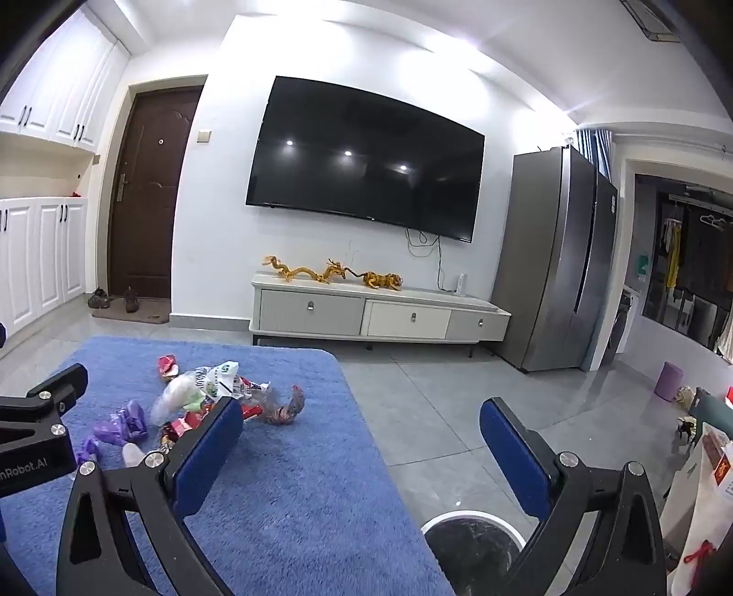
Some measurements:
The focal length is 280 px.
Could you figure out which of the point at (180, 366) and the point at (382, 346) is farther away?
the point at (382, 346)
need distance the point at (382, 346) to the point at (448, 205)
1.10 meters
Find out if the point at (228, 135) is farther than 3 meters from the camera
no
So how far away from us is the point at (378, 80) in this picture?
1.43 meters
What's the distance to the point at (448, 205) from the camera position?
1.80 meters
Along the viewing direction, how far away is the point at (482, 112)?
1.69 meters
How far is the point at (337, 278) from where the picture was taken?
1.73 meters
